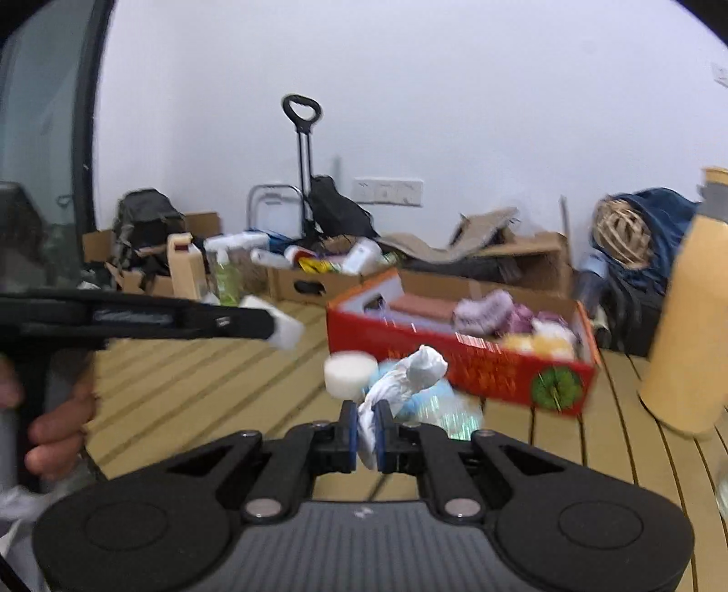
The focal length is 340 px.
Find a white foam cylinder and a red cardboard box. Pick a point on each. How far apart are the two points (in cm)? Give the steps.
White foam cylinder: at (347, 370), depth ≈ 36.0 cm
Red cardboard box: at (481, 369), depth ≈ 34.6 cm
Offset in the image plane ≈ 14.3 cm
Depth offset = 36.0 - 34.6 = 1.4 cm
Total distance = √(offset in the image plane² + depth offset²) = √(14.3² + 1.4²) = 14.4 cm
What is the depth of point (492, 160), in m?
0.92
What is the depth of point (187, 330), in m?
0.14
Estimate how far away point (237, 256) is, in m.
0.63
